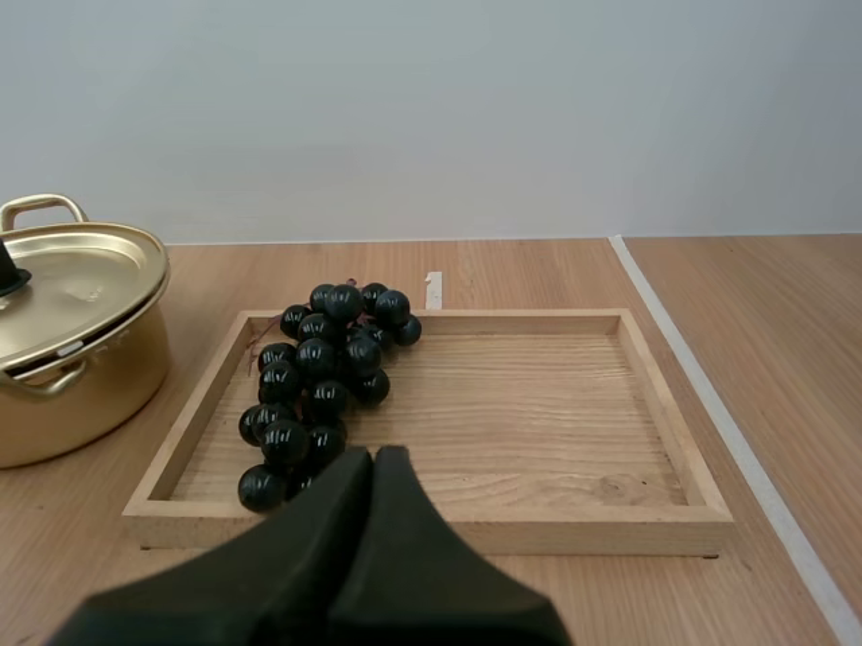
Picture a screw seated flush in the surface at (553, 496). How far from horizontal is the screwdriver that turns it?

Approximately 89°.

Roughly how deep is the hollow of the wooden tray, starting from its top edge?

Approximately 1.6 cm.

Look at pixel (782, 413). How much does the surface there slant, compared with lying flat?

Approximately 0°.

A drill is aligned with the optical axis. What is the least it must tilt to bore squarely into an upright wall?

Approximately 35°.

